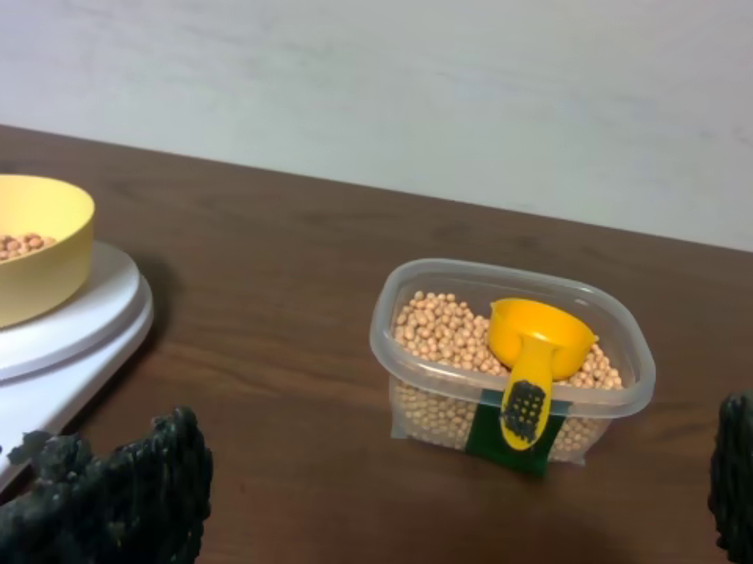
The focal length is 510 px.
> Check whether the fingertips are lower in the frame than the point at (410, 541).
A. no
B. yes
A.
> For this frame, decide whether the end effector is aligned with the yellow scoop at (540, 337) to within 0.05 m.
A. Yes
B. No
B.
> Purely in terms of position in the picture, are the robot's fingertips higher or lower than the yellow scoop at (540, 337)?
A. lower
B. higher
A.
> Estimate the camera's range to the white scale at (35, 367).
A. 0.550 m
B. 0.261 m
B.
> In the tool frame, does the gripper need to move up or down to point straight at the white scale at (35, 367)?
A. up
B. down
B.
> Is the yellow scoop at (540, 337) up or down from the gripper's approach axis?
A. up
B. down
B.
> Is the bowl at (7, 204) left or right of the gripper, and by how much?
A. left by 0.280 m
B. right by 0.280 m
A.
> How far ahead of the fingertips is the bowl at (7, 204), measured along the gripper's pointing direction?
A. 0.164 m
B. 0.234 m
B.
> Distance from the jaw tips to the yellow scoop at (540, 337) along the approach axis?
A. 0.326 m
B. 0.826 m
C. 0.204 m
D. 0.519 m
C.
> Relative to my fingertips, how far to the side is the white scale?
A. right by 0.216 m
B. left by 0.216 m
B.
